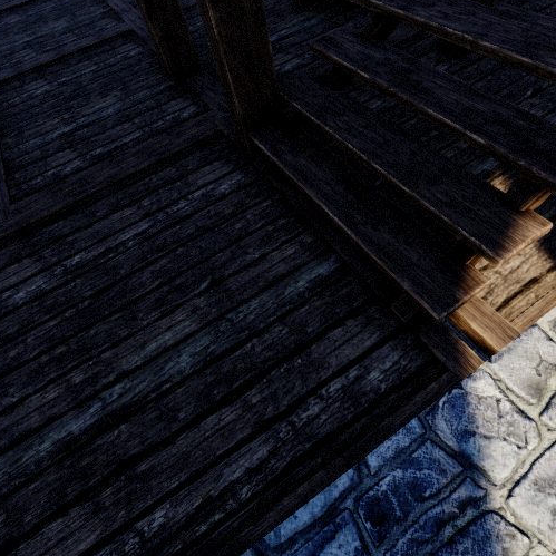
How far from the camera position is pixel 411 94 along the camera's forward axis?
1.95m

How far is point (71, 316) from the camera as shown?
7.88 feet

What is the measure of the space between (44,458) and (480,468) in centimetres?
212

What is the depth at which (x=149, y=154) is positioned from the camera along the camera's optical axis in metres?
3.16

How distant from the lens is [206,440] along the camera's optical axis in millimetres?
1862

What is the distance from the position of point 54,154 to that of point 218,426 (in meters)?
3.14

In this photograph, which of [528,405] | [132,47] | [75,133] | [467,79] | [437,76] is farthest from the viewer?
[132,47]

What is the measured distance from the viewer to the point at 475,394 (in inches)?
67.7

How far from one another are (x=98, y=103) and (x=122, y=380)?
128 inches

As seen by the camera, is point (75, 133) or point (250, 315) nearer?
point (250, 315)

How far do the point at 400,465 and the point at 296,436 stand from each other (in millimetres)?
486

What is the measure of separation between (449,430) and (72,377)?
2.05 m

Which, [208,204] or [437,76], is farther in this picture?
[208,204]

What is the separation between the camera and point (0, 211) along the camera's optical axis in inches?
121

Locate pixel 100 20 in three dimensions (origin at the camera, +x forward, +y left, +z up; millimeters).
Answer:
(5206, 2671, 3898)

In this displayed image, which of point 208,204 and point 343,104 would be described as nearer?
point 343,104

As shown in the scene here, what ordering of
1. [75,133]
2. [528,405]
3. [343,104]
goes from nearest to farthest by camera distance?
[528,405] → [343,104] → [75,133]

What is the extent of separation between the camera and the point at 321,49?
2377 millimetres

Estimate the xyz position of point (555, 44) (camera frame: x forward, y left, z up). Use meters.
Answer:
(1.63, -1.36, 1.15)

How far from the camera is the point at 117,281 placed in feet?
8.26

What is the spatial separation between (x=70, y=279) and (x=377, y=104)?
288 cm

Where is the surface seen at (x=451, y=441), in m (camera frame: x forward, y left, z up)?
(1.64, -0.79, -0.73)

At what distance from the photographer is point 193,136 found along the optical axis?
3.20 meters
